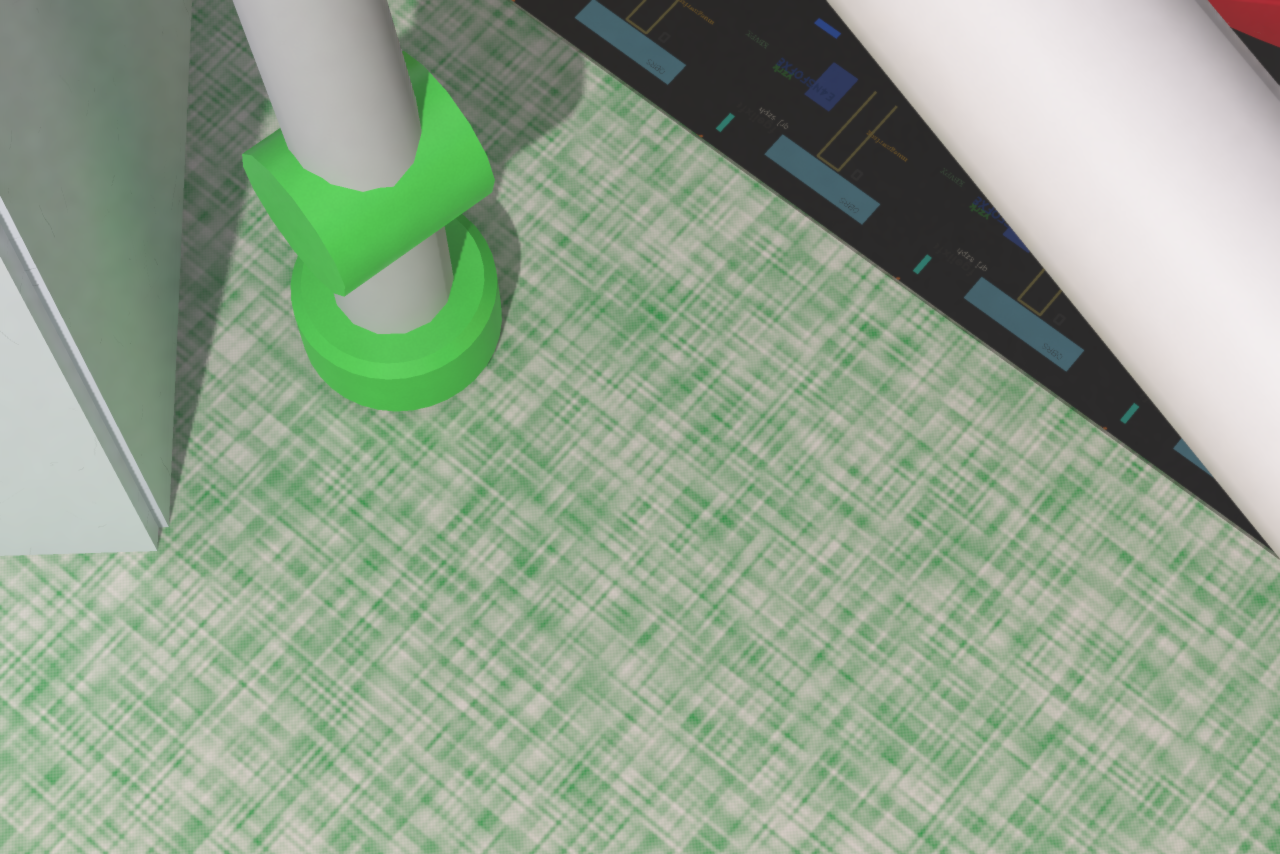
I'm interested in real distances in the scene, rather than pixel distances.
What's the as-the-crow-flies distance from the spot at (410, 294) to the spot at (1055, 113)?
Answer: 50.2 centimeters
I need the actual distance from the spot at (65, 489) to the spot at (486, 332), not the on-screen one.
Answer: 14.9 centimeters
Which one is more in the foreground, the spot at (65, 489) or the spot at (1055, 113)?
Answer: The spot at (1055, 113)
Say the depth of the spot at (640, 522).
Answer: 86.5 centimeters
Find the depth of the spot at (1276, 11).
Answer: 72.8 centimeters
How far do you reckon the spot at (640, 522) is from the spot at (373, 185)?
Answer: 16.4 centimeters
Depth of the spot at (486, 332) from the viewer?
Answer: 86.5 centimeters
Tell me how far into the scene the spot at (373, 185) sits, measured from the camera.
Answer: 76.6 centimeters
